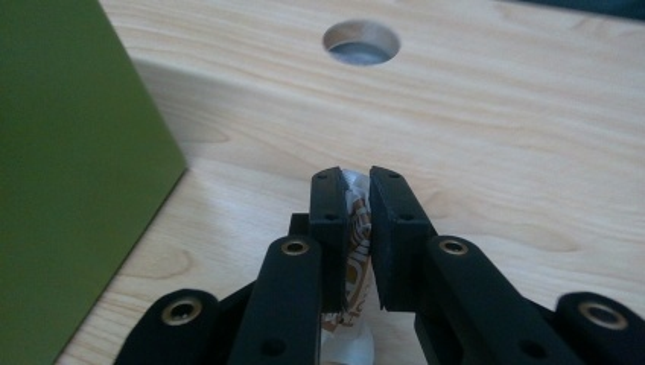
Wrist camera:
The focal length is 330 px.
Depth reading at the spot at pixel <295, 44> (centimetres)? Roughly is fine. Answer in a sentence.
Answer: Its depth is about 21 cm.
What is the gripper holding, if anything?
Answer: It is holding a small white packet with brown printing.
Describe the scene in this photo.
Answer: A black two-fingered gripper reaches over a light wood-grain surface with a small white and brown wrapped item between its fingers. A green flat-sided object stands on the left, and there is a round hole in the surface further back.
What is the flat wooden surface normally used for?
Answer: Putting things on
Please report the distance between the lens and the point at <69, 175>. Answer in centimetres. Roughly is fine. Tell me briefly.
Answer: Close to 10 cm.
The spot at pixel <508, 31> is how far from the camera (centimetres)? Roughly is fine. Tell me briefly.
Answer: Depth: 22 cm.
